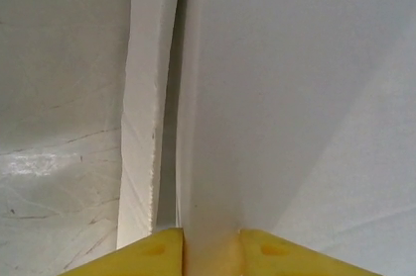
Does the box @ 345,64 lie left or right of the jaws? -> right
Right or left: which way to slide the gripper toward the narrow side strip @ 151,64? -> left
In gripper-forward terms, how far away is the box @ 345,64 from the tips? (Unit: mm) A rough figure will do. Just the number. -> 58
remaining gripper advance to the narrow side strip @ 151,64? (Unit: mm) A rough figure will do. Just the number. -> 25
